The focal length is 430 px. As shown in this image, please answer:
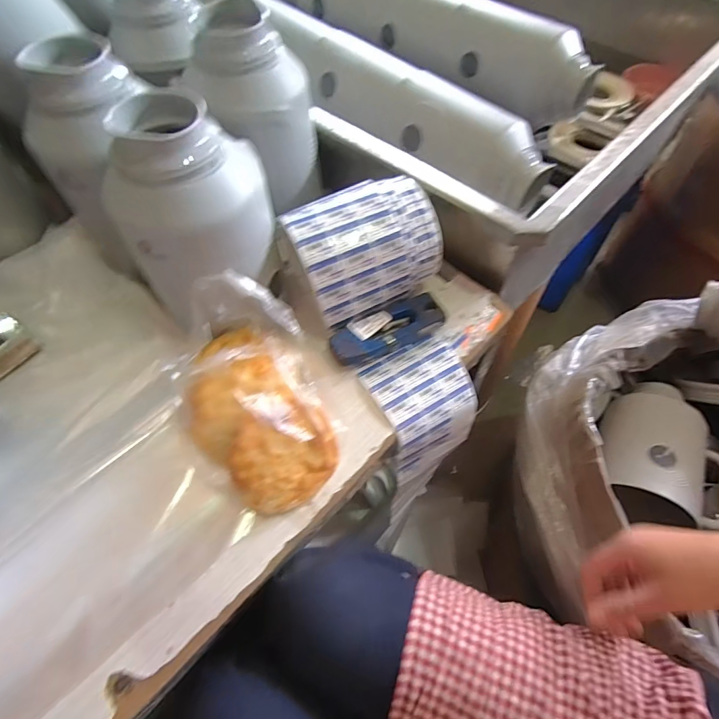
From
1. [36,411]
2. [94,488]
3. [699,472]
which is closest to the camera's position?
[94,488]

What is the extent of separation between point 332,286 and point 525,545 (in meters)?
0.48

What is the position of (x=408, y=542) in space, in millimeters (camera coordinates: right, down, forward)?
(106, 389, 886)

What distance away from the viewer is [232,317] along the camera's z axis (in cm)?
43.4

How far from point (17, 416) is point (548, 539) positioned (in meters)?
0.60

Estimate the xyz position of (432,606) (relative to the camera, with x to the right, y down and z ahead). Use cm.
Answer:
(6.3, 20.9, 34.9)

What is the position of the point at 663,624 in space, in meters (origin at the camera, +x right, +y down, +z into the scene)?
(0.323, 0.282, 0.423)

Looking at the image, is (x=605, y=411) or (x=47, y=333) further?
(x=605, y=411)

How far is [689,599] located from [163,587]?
0.42 m

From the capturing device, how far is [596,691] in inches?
12.56

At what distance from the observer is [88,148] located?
0.42 metres

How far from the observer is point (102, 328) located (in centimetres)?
48.0

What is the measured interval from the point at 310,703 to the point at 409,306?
379 millimetres

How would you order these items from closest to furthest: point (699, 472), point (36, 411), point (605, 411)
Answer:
1. point (36, 411)
2. point (699, 472)
3. point (605, 411)

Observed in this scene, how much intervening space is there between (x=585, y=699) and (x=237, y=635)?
0.28 m

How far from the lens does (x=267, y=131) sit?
46.0cm

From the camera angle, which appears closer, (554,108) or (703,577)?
(703,577)

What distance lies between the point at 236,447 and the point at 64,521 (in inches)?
6.00

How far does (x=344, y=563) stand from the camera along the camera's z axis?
14.68 inches

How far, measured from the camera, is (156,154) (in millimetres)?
342

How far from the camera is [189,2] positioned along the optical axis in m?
0.51

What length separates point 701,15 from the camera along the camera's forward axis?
842 mm

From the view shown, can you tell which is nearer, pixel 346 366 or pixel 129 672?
pixel 129 672
